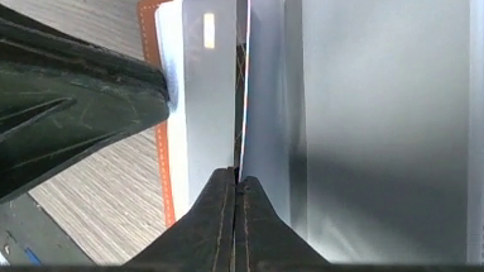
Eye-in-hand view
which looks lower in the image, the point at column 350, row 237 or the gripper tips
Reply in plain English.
The point at column 350, row 237 is lower in the image.

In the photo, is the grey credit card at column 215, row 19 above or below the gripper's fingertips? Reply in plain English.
The grey credit card at column 215, row 19 appears above the gripper's fingertips in the photo.

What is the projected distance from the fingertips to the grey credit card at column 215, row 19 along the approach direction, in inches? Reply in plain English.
About 1.6 in, forward only.

